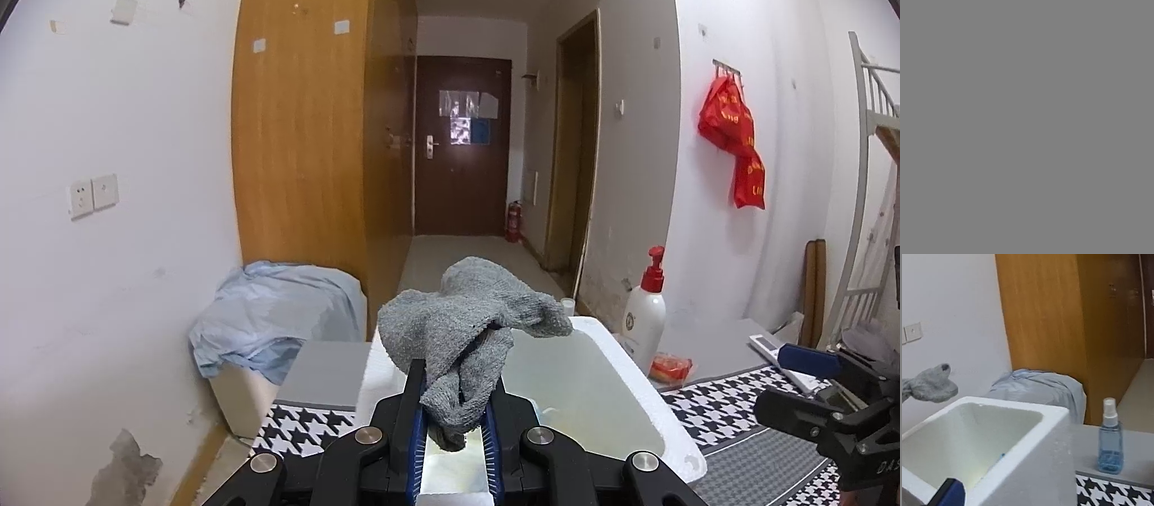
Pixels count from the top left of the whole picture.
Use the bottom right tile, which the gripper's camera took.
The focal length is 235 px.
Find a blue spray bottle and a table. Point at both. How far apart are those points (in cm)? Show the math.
Blue spray bottle: pixel (1111, 440), depth ~ 35.9 cm
Table: pixel (1137, 444), depth ~ 44.4 cm
Offset in the image plane ~ 7.6 cm
Depth offset = 44.4 - 35.9 = 8.5 cm
Total distance = sqrt(offset in the image plane**2 + depth offset**2) = sqrt(7.6**2 + 8.5**2) = 11.4 cm
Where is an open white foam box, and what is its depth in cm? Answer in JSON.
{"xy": [1019, 497], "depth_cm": 18.6}
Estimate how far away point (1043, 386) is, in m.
1.40
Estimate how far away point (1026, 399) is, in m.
1.31
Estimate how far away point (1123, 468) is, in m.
0.39
